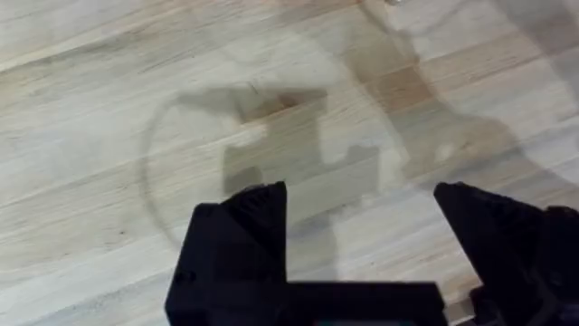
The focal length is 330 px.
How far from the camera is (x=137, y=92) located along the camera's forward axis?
37.8 cm

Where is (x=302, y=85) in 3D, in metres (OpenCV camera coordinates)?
(0.019, -0.098, 0.400)

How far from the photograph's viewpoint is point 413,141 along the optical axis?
42.5cm

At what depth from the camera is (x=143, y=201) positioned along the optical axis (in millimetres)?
393

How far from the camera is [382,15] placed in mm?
402

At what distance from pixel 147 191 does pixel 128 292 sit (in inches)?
5.07

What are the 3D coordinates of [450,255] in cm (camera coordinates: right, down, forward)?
(22.3, 12.2, 45.0)

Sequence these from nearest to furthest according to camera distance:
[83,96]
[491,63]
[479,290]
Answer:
[83,96] < [491,63] < [479,290]

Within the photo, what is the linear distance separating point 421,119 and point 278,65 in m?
0.20

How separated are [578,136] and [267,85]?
1.415ft

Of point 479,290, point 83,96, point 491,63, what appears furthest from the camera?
point 479,290

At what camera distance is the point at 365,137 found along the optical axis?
0.42 metres

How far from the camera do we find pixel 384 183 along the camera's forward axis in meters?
0.43

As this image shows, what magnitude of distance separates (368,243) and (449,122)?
0.19 meters

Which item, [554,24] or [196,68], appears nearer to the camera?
[196,68]

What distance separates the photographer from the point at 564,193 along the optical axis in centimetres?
45.9

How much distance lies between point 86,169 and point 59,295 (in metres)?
0.16

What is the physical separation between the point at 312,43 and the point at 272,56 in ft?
0.17

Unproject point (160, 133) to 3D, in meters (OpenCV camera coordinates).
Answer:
(-0.148, -0.038, 0.386)

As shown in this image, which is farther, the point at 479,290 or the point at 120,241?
the point at 479,290

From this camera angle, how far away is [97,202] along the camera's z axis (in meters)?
0.39

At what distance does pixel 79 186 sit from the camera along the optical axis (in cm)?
38.2

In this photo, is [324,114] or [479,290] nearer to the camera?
[324,114]
